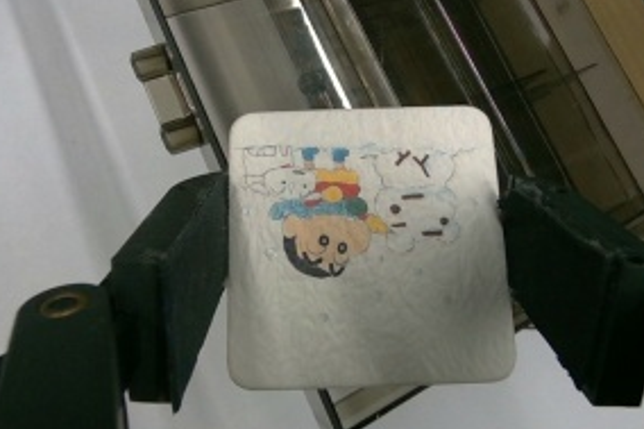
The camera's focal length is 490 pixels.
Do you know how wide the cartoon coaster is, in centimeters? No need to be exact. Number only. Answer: 5
